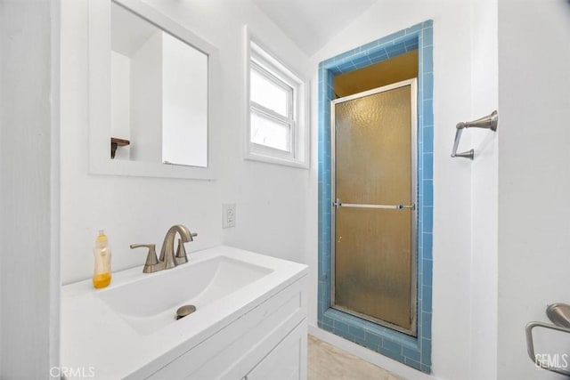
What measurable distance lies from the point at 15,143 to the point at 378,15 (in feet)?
6.29

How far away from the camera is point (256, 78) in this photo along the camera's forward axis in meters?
1.50

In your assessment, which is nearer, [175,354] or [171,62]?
[175,354]

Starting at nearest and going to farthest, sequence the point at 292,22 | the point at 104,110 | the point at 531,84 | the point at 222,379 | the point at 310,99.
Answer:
the point at 222,379, the point at 531,84, the point at 104,110, the point at 292,22, the point at 310,99

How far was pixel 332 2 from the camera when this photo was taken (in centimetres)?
141

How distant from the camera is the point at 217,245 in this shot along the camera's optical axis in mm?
1088

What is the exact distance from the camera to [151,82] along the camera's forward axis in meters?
0.87

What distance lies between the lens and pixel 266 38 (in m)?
1.41

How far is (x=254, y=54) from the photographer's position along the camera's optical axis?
4.60ft

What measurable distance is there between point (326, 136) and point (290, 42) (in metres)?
0.74

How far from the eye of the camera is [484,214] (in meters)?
0.87

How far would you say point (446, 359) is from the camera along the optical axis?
122 centimetres

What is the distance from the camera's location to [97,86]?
0.71 meters

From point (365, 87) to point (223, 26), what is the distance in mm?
2130

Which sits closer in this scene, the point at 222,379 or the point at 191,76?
the point at 222,379

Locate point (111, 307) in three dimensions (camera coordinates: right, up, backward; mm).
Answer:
(-504, -342, -629)

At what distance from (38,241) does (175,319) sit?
635 mm

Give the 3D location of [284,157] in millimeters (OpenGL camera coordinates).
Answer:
(-3, 253, -1662)

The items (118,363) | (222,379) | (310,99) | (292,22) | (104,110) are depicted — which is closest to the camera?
(118,363)

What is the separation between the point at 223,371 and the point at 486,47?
4.50ft

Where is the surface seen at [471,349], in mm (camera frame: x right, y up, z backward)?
(969, -828, -1123)

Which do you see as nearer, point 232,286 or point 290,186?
point 232,286

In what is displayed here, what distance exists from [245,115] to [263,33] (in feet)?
1.96
